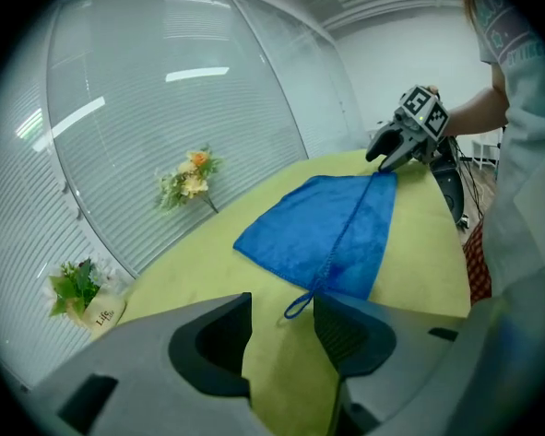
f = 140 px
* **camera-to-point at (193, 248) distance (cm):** 33.3
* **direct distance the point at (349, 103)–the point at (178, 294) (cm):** 248.4
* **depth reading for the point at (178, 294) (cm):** 19.7
